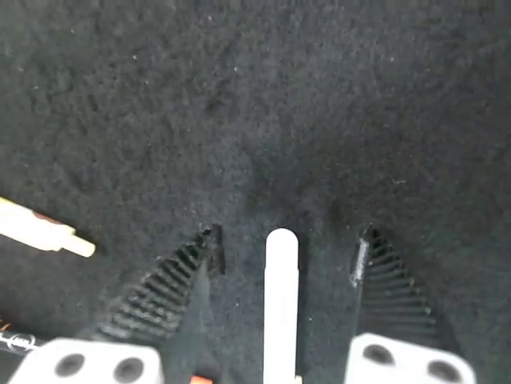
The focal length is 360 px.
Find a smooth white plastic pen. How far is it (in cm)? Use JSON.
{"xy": [281, 313], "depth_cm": 15.3}
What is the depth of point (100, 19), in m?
0.140
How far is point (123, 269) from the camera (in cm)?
16.7
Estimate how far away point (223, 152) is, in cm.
14.6
